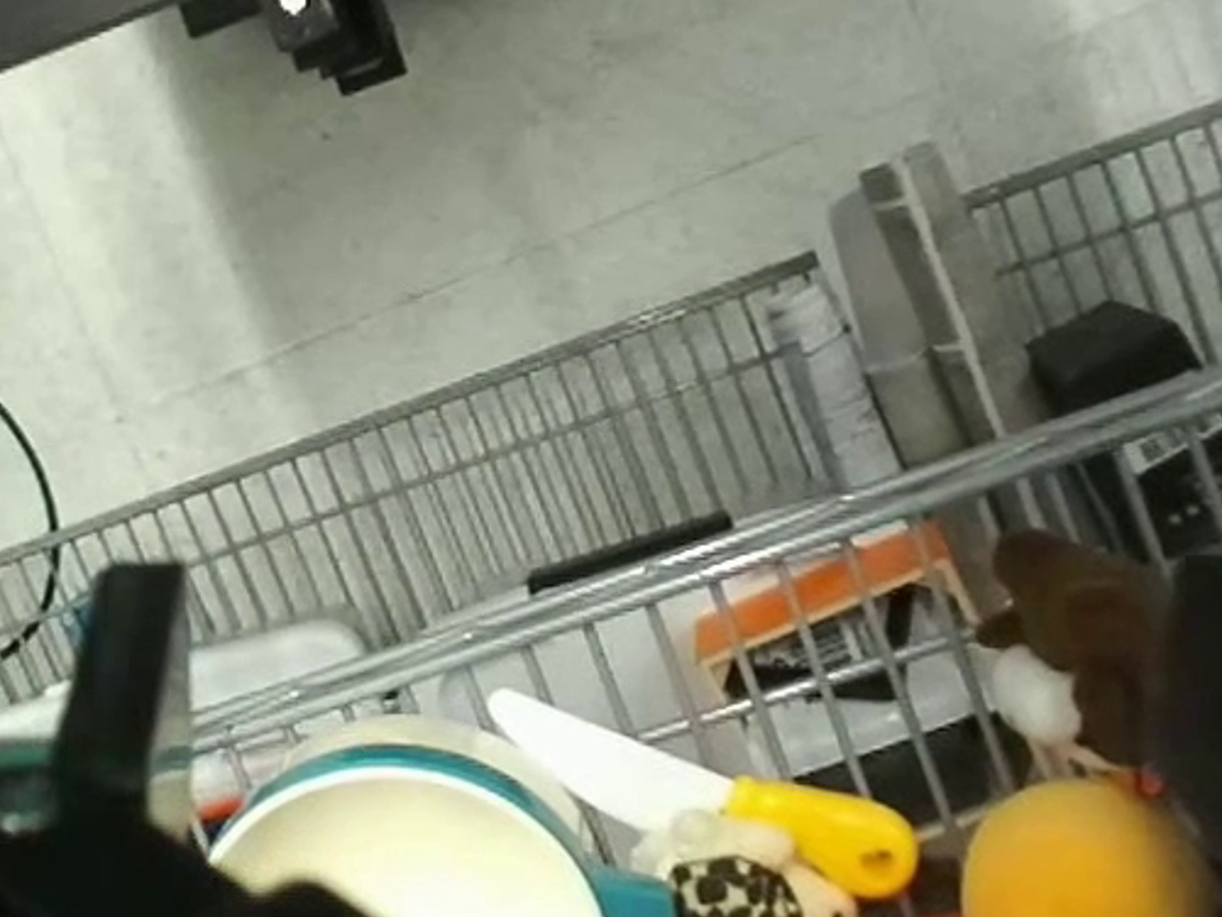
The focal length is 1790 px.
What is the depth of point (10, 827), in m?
0.112
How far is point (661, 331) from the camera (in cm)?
114.0
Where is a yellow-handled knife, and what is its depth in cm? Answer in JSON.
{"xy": [859, 844], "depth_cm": 51.9}
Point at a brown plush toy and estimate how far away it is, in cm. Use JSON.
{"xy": [1086, 617], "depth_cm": 48.2}
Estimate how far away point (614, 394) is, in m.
1.156
